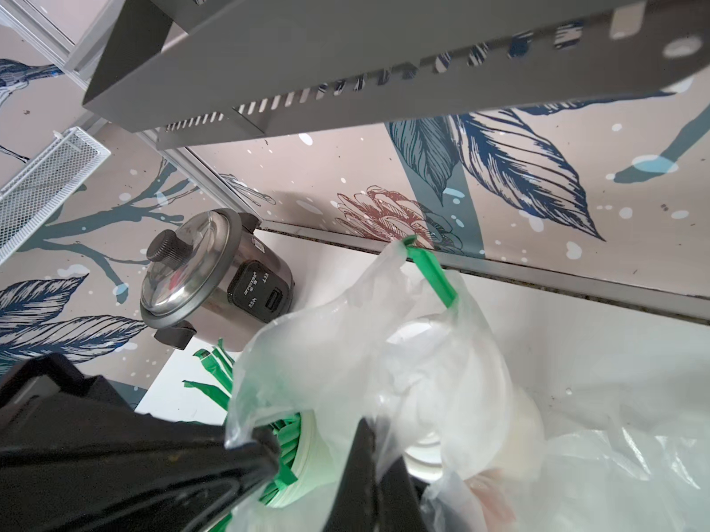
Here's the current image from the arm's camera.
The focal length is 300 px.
Please report the distance between the lens and the spot at (49,373).
=> 0.135 metres
What distance separates the spot at (227,174) from the spot at (78,178)?
=> 0.255 metres
Of the two, the spot at (78,178) and the spot at (189,166), which one is farther back?
=> the spot at (189,166)
What depth does the camera see the spot at (227,174) at?
=> 0.714 metres
From where the camera is, is the spot at (655,447) the more distant one compared to the spot at (618,17)?
=> yes
From where this photo was taken, how far away is the spot at (79,236)?
=> 0.621 metres
Estimate the distance that separates the spot at (655,447) and the spot at (49,373).
=> 0.432 metres
